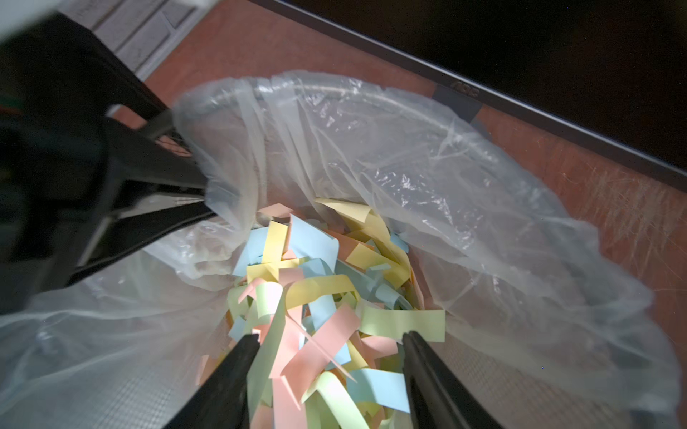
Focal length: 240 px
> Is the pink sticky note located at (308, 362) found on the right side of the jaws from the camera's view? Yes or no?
no
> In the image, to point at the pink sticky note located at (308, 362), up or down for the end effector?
down
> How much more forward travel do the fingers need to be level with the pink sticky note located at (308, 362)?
3.9 cm
